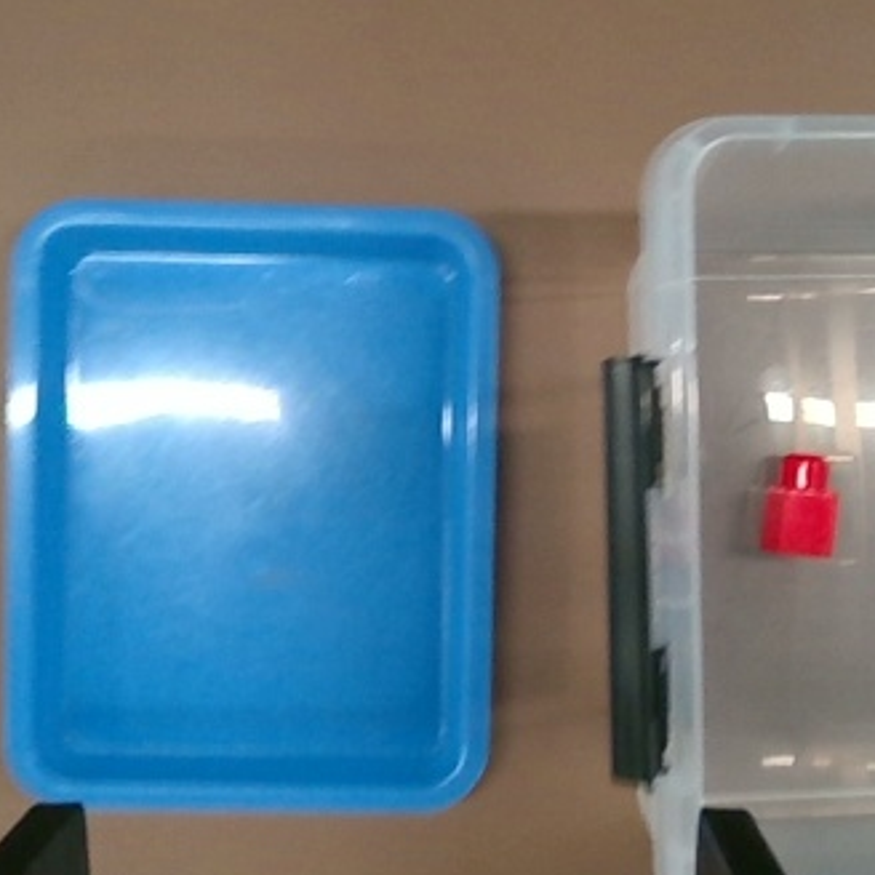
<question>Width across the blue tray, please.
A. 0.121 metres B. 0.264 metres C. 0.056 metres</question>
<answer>B. 0.264 metres</answer>
